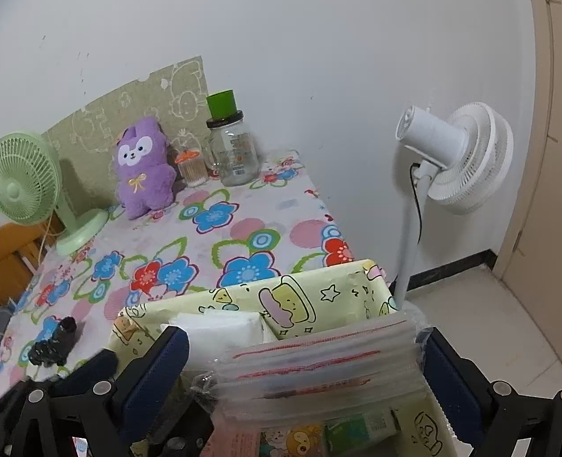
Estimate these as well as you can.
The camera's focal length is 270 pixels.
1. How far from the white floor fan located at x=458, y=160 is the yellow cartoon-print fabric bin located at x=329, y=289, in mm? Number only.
526
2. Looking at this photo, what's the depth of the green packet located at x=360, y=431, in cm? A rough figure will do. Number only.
12
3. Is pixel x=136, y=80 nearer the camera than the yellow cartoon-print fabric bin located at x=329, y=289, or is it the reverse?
yellow cartoon-print fabric bin located at x=329, y=289
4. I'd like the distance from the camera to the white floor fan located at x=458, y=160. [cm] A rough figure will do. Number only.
51
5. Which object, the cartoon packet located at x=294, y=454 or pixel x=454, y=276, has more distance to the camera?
pixel x=454, y=276
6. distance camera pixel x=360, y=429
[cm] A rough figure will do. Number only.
12
